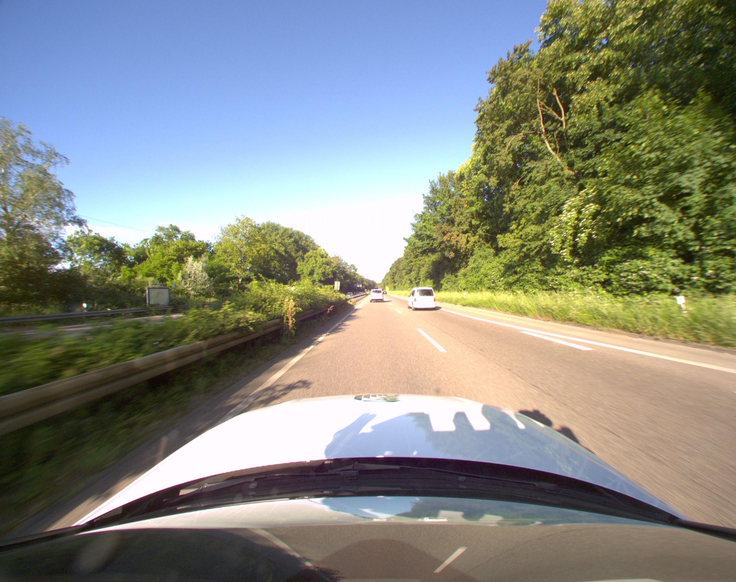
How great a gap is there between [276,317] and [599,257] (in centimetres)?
1533

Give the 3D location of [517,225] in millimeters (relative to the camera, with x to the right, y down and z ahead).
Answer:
(11510, -5037, 21963)

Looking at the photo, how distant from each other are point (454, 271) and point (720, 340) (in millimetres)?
35551

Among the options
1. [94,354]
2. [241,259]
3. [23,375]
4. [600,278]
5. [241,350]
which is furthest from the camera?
[241,259]

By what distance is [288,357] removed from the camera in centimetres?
628

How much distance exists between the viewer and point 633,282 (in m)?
11.5

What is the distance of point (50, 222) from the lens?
62.6 ft

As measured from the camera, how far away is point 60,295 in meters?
19.7

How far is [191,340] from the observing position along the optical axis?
438 cm

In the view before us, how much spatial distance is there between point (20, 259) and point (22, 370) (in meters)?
23.0

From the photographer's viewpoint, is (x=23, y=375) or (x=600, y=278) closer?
(x=23, y=375)

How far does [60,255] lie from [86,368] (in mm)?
23695

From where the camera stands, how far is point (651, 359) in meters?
5.77

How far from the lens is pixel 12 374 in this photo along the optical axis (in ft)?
8.24

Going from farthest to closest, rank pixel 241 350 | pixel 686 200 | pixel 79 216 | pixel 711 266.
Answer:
1. pixel 79 216
2. pixel 686 200
3. pixel 711 266
4. pixel 241 350

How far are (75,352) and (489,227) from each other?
110 feet

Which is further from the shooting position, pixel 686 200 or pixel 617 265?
pixel 617 265

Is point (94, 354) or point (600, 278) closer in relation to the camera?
point (94, 354)

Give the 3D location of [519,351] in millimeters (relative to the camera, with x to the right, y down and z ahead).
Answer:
(3538, 1476, 6655)

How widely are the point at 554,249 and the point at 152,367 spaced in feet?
56.1

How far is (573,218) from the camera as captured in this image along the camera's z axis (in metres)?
13.9

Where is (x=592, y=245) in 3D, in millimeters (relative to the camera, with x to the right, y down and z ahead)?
(11231, -2229, 14106)

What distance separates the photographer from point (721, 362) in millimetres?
5422
